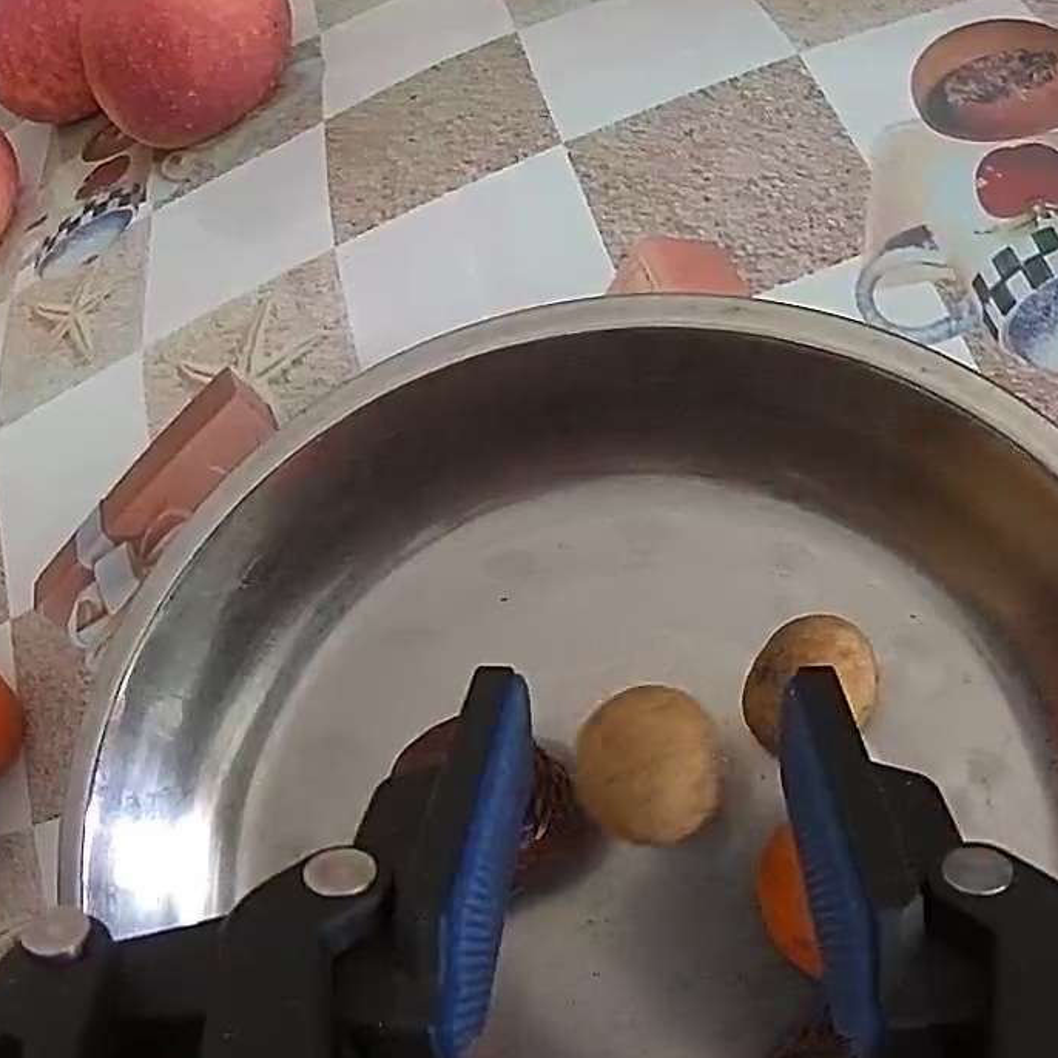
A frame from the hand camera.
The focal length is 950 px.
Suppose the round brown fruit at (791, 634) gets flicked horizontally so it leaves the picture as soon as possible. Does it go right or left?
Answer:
right
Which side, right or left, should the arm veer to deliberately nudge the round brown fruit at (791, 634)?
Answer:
right
